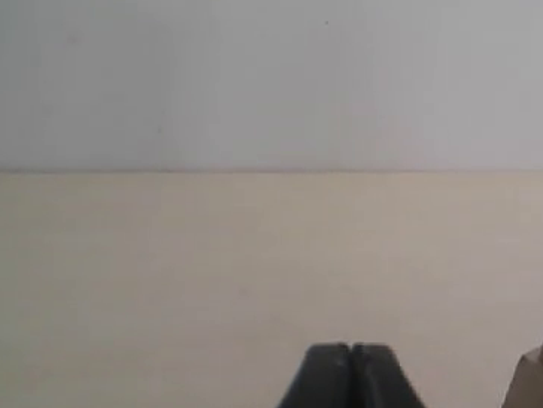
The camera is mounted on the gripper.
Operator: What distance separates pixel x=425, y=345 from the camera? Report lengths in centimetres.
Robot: 51.5
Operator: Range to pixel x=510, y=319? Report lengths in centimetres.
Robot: 56.6
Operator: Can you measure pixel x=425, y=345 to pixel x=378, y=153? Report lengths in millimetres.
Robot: 327
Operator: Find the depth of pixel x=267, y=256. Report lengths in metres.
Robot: 0.597
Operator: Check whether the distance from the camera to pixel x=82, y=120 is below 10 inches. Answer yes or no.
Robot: No.
